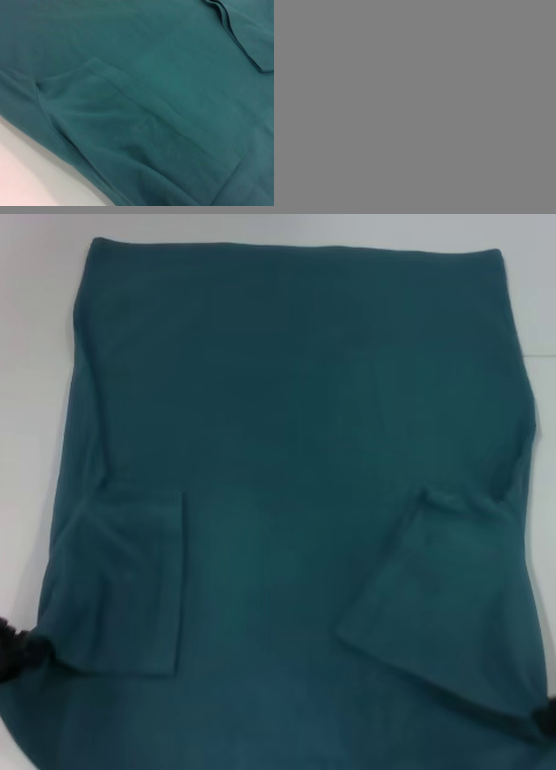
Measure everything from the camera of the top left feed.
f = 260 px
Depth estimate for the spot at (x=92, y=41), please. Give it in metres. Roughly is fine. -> 0.33
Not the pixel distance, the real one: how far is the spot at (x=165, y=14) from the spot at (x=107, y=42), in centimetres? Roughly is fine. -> 11
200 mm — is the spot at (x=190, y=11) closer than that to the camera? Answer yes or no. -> No.
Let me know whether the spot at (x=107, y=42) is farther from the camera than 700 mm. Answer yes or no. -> No.
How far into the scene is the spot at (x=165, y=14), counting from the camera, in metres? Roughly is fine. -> 0.38
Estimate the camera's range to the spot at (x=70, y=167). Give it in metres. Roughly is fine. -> 0.24
